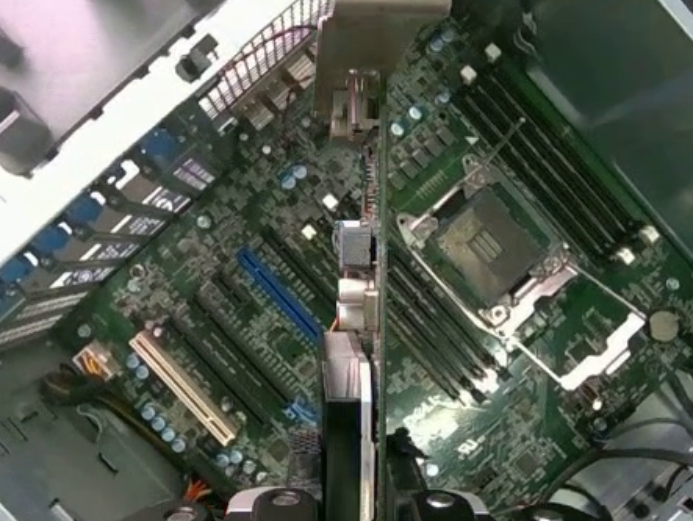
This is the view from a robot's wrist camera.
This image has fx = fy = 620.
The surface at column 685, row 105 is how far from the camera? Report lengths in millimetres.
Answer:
292
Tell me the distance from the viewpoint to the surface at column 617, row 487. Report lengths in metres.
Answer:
0.415
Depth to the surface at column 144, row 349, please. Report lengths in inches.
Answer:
14.3
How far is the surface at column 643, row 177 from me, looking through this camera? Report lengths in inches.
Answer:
14.7
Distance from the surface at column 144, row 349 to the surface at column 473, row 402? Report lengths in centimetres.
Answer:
20.6
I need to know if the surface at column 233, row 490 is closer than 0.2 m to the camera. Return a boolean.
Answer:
False
